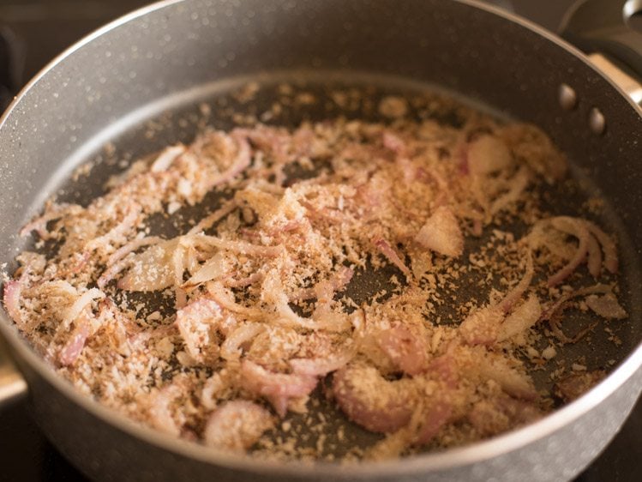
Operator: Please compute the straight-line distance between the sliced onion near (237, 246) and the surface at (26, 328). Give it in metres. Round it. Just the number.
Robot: 0.09
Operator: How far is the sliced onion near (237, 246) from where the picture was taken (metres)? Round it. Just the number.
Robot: 0.45
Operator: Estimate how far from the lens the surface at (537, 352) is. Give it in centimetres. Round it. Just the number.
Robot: 43
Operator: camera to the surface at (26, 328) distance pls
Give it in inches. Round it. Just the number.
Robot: 17
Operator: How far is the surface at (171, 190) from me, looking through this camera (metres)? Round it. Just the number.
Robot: 0.48
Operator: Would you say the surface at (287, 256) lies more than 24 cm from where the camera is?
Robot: yes
